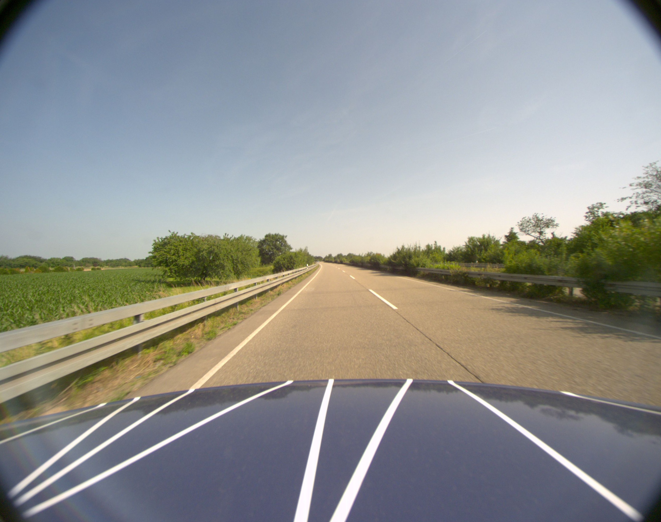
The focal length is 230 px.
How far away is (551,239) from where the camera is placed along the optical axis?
118 ft

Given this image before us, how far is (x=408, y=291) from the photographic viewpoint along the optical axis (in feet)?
37.3

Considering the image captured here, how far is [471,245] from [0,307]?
51.8m

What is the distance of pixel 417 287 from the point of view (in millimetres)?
12943

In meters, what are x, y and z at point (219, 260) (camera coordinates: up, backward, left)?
(0.50, -33.85, 16.31)

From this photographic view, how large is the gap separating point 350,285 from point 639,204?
35464mm

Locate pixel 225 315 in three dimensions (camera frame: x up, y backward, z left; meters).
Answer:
(-1.59, -7.08, 3.25)

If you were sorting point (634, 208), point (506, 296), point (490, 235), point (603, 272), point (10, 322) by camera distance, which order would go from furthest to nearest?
point (490, 235) > point (634, 208) > point (10, 322) > point (506, 296) > point (603, 272)

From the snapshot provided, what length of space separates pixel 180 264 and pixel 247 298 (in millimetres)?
31903

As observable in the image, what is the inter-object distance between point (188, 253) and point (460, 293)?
114 feet

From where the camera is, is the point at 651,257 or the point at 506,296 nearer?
the point at 651,257

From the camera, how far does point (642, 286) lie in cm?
537

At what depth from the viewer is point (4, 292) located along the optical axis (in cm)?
2190

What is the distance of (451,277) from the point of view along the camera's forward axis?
13.7m

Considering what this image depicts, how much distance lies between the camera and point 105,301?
1780cm

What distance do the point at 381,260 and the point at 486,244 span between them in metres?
16.3

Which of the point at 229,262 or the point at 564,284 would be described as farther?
the point at 229,262

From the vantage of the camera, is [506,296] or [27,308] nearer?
[506,296]

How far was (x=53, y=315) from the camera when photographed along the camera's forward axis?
13.0 meters

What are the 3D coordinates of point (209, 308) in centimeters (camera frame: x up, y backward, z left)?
(-104, -541, 285)

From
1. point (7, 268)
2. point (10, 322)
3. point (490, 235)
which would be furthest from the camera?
point (7, 268)

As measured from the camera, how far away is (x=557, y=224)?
3863cm

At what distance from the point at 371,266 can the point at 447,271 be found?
85.0 feet
